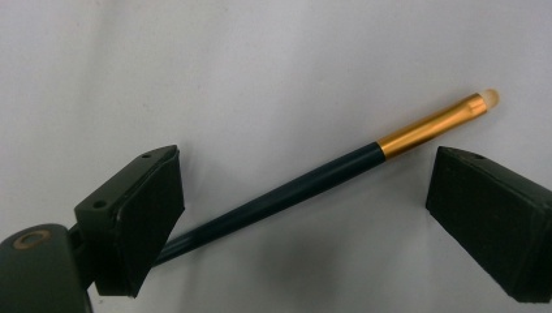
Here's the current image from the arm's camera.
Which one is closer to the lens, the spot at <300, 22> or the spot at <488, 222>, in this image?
The spot at <488, 222>, I think.
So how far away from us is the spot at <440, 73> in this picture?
9.5 cm from the camera.
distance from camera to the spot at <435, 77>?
Depth: 9.5 cm.
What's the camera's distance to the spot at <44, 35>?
It's roughly 10.4 cm from the lens.
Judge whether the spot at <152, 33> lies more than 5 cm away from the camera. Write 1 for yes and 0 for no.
1
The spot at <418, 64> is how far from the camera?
9.5 cm, roughly.
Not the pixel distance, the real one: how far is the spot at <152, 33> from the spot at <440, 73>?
It comes to 10.1 cm.
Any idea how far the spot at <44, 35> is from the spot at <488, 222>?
Roughly 15.3 cm.
